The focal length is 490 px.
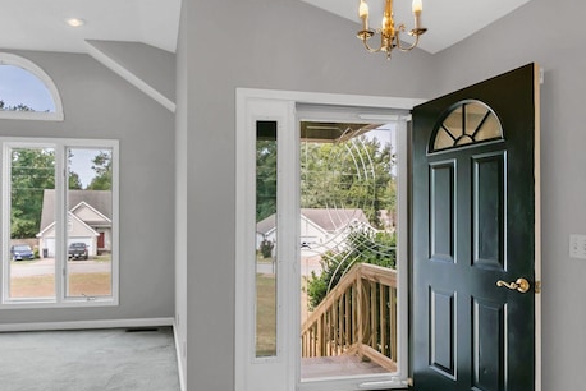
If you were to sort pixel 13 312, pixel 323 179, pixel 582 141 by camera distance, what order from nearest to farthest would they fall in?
pixel 582 141
pixel 323 179
pixel 13 312

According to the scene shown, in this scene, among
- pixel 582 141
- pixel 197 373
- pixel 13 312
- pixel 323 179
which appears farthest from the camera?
pixel 13 312

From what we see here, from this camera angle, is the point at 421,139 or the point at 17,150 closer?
the point at 421,139

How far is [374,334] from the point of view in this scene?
3951 mm

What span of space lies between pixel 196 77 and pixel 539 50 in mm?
1992

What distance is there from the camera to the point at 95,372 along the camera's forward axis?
3.88 m

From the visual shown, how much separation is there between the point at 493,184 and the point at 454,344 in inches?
40.5

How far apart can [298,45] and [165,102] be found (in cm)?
227

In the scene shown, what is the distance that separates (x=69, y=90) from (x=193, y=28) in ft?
9.23

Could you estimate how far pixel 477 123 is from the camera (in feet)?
9.72

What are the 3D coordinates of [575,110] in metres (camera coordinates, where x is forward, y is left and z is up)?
(2.47, -1.38, 0.42)

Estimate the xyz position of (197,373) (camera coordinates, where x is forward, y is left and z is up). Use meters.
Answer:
(3.10, 0.61, -1.15)

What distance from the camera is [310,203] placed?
3.70m

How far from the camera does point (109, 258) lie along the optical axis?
5428 mm

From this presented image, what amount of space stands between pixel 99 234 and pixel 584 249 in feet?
15.3

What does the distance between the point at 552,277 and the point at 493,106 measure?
0.97 metres

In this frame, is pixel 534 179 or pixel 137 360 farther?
pixel 137 360

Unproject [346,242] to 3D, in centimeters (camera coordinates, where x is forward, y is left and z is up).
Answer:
(380, -41, -36)

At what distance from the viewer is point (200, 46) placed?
3142 mm

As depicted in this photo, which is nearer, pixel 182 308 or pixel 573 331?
pixel 573 331

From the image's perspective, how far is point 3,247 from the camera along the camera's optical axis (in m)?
5.16

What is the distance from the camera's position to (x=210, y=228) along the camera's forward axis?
3145mm

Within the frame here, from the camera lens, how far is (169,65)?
16.6ft
